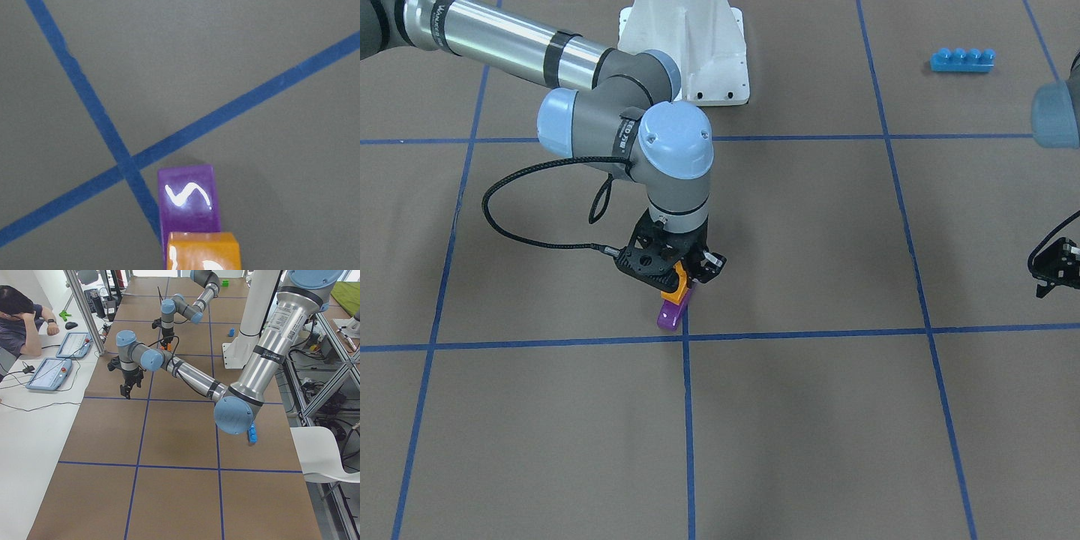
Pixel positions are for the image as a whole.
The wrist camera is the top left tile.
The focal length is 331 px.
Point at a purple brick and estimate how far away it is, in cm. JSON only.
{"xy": [189, 200], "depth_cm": 17.6}
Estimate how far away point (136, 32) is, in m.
0.211
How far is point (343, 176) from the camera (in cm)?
20.1
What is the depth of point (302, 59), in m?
0.206
